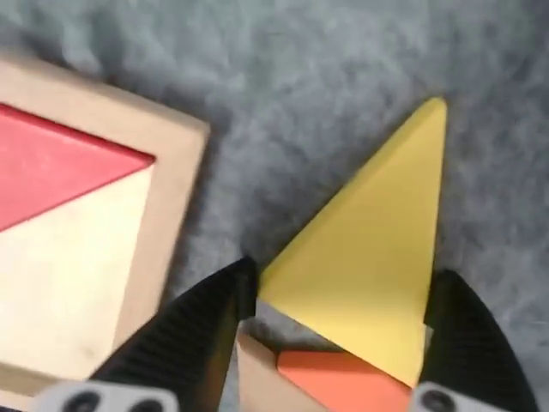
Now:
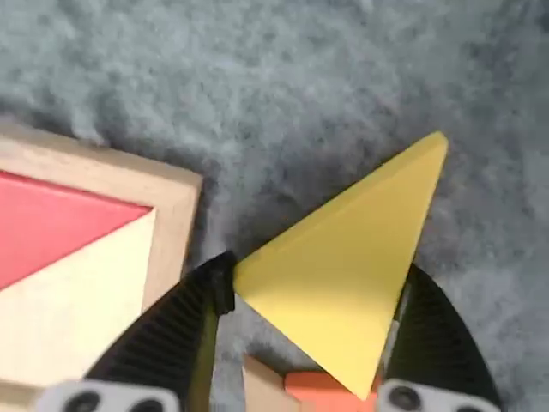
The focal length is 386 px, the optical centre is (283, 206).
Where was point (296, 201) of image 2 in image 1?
[306, 155]
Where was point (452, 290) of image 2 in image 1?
[468, 270]
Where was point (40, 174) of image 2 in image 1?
[22, 99]
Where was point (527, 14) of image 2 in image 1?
out of view
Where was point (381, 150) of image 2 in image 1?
[405, 100]
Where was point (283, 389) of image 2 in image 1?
[275, 367]
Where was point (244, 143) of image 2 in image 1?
[253, 82]
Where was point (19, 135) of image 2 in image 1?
[2, 53]
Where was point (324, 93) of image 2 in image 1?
[348, 26]
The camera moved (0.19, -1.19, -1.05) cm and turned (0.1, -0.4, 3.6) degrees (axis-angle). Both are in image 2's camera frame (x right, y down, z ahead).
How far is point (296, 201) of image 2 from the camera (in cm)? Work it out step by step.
In image 1: (306, 155)
Lens distortion: small
Corrected for the turn = (306, 155) rotated by (-0.1, 0.4, -3.6) degrees = (305, 154)
Disparity in y = 154 - 201 = -47 px
Pixels from centre = 154 - 206 = -52 px
Depth = (focal length × move down - pixels from centre × move ahead) / disparity = (386 × (-1.19) - (-52) × (-1.05)) / (-47) = (-459.34 - 54.6) / (-47) = -513.94 / (-47) = 10.9 cm
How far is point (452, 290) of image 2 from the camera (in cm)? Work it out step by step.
In image 1: (468, 270)
Lens distortion: small
Corrected for the turn = (468, 270) rotated by (-0.1, 0.4, -3.6) degrees = (475, 259)
Disparity in y = 259 - 290 = -31 px
Pixels from centre = 259 - 206 = 53 px
Depth = (focal length × move down - pixels from centre × move ahead) / disparity = (386 × (-1.19) - 53 × (-1.05)) / (-31) = (-459.34 - (-55.65)) / (-31) = -403.69 / (-31) = 13.0 cm
